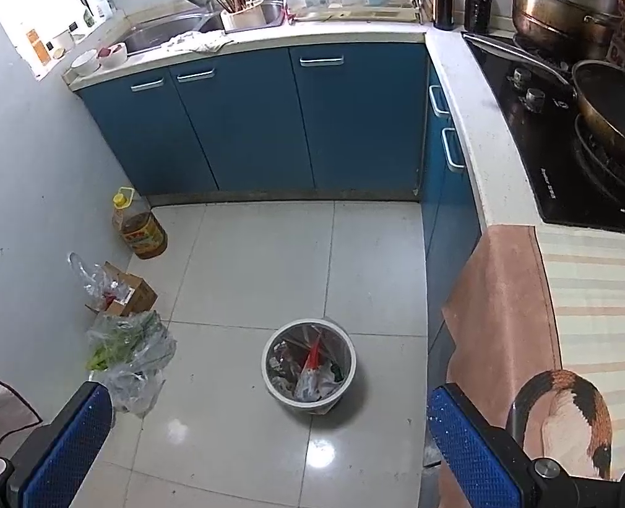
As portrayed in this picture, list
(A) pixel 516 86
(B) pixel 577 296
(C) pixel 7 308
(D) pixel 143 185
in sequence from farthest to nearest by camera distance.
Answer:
(D) pixel 143 185
(C) pixel 7 308
(A) pixel 516 86
(B) pixel 577 296

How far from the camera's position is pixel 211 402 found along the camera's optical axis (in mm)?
1188

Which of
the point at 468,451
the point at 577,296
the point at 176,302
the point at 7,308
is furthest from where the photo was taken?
the point at 176,302

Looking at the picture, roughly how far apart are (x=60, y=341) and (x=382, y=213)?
4.436ft

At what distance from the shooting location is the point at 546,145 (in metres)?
0.614

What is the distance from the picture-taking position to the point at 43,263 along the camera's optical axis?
1.060 m

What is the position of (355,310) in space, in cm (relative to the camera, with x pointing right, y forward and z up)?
(15.4, 133.4, -19.9)

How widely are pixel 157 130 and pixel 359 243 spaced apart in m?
0.904

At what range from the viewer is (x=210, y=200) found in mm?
1675

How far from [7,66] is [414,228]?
1.614 metres

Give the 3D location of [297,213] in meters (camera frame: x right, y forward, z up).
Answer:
(-0.063, 1.619, 0.174)

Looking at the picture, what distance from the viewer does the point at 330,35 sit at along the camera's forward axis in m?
0.995

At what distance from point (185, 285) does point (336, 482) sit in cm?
94.8

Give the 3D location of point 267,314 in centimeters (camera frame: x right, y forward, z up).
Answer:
(-16.1, 136.3, -22.0)

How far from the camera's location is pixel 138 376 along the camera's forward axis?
1186 mm

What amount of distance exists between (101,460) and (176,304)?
689mm

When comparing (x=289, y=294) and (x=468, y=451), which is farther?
(x=289, y=294)

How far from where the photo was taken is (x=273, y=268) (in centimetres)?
147.2

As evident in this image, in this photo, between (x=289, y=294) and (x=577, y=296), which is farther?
(x=289, y=294)

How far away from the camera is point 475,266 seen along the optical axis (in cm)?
56.5

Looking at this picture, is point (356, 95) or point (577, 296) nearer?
point (577, 296)

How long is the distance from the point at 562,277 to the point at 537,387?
0.557ft

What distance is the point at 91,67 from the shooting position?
109.8 centimetres
